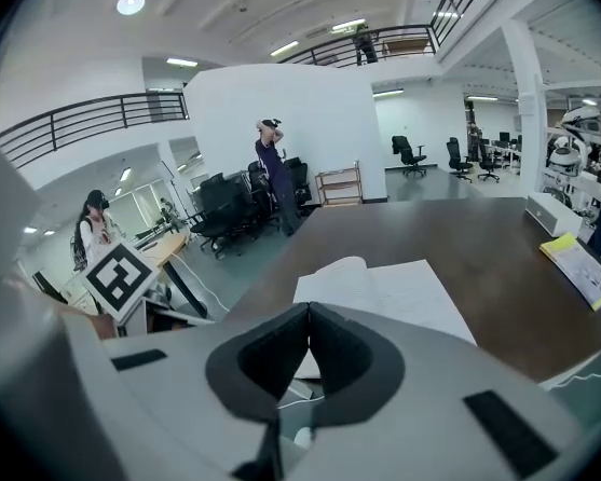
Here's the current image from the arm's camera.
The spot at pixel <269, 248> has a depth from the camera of 2.3 metres.
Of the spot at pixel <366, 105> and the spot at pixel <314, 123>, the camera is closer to the spot at pixel <366, 105>.
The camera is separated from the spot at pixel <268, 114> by 2.4 metres.
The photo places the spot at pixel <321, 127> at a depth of 2.2 metres.
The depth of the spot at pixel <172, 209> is 3.3 metres.
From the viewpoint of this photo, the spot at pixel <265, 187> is 2.1 metres away.
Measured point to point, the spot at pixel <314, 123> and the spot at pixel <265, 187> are 1.3 metres apart.
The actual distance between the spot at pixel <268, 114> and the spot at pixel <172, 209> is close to 3.1 metres.
